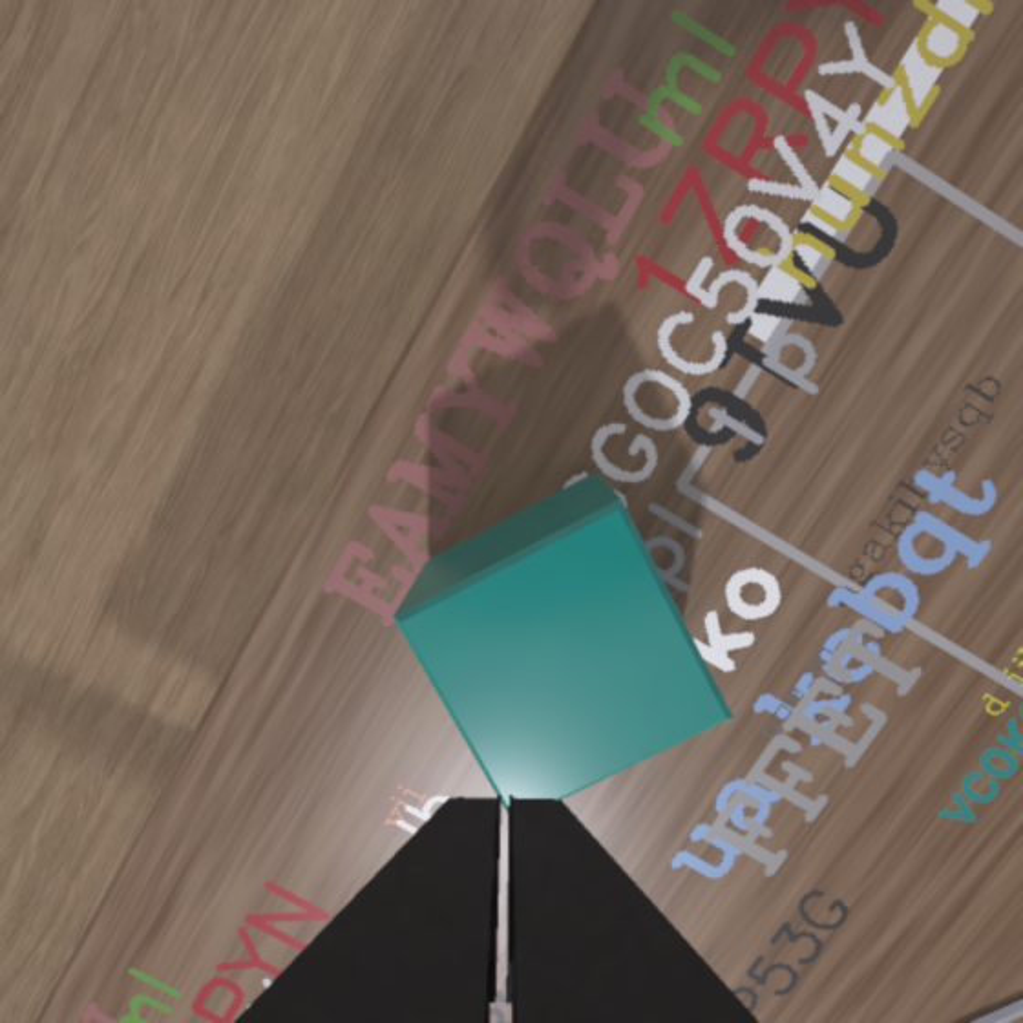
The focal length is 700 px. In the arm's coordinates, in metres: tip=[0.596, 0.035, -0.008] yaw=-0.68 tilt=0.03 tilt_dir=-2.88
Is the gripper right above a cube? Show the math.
Cube: at (559, 647)
Spot straight below the gripper: (511, 690)
Gap right in the image: about 0.009 m
Gap up in the image: about 0.010 m
Image right, in the arm's axes = (cos(yaw), sin(yaw)) = (cos(-0.68), sin(-0.68)) = (0.778, -0.629)
Image up, in the arm's axes = (-sin(yaw), cos(yaw)) = (0.629, 0.778)
Move = gap right * image right + gap up * image up = 0.009 * (0.778, -0.629) + 0.010 * (0.629, 0.778) = (0.013, 0.002) m
Target = tip + move = (0.596, 0.035) + (0.013, 0.002) = (0.609, 0.037) m
Length of the move = sqrt(0.013^2 + 0.002^2) = 0.013 m
Lined up (within 0.02 m)? 0.013 < 0.02, so yes
